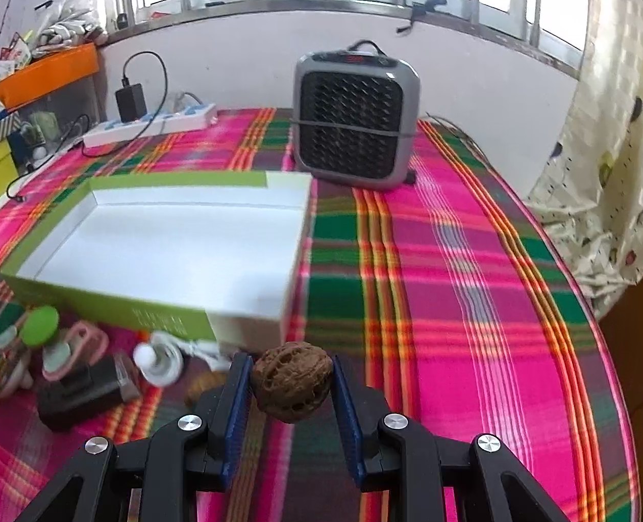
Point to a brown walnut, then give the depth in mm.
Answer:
(291,387), 95 mm

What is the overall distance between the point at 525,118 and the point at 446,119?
7.19 inches

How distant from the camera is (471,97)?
500 millimetres

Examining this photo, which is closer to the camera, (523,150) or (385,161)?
(385,161)

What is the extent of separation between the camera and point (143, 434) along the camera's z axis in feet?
0.409

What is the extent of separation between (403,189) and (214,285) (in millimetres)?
212

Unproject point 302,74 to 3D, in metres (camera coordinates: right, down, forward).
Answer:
(-0.013, -0.168, 0.246)

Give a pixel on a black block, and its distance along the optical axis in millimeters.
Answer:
[87,392], 118 millimeters

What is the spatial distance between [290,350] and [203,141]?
1.269 ft

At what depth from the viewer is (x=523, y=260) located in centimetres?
24.4

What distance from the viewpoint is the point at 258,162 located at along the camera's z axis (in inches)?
13.50

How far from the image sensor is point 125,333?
0.168m

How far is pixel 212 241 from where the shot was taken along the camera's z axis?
0.773ft

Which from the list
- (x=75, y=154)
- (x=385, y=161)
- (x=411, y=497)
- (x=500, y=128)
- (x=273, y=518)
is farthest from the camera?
(x=500, y=128)

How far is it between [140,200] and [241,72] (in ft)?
1.315

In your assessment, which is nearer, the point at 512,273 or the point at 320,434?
the point at 320,434

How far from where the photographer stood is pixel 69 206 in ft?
0.764

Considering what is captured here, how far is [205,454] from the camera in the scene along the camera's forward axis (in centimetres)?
6.4

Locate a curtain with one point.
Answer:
(622, 145)

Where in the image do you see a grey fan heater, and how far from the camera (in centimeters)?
[353, 119], 25.6 centimeters

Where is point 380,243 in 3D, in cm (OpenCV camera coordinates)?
(4.6, -1.4, 24.4)
